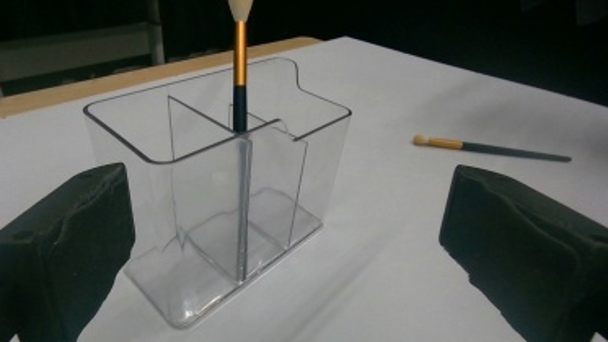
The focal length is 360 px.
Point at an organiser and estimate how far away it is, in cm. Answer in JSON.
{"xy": [230, 189], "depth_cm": 15.0}
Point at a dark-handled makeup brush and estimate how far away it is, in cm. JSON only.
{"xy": [421, 140], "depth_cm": 35.6}
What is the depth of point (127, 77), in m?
0.493
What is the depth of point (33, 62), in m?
1.466
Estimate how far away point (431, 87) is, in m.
0.504
